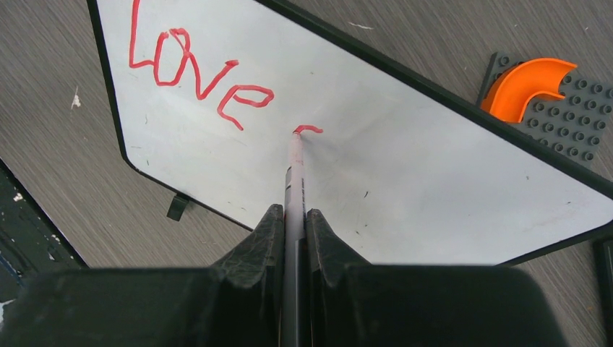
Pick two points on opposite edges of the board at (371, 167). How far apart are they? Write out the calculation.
Real span: about 29.6 cm
Edges: (95, 27), (534, 251)
Span in the image = sqrt((534 - 95)^2 + (251 - 27)^2) = 493 px
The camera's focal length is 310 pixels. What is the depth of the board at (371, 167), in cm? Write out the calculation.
Distance = focal length * real span / span in the image = 310 * 29.6 / 493 = 18.6 cm
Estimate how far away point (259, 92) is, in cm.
17.1
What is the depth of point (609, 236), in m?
0.320
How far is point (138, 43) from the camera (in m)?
0.174
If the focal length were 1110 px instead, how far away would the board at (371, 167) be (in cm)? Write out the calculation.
Distance = focal length * real span / span in the image = 1110 * 29.6 / 493 = 66.6 cm
